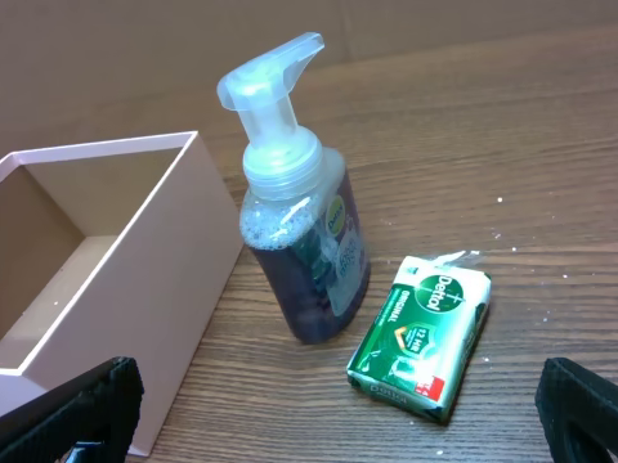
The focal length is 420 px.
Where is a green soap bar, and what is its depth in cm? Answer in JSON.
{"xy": [426, 336], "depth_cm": 22.6}
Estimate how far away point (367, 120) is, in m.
0.46
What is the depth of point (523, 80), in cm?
45.0
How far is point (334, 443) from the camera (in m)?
0.22
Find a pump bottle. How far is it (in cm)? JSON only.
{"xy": [296, 219], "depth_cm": 21.2}
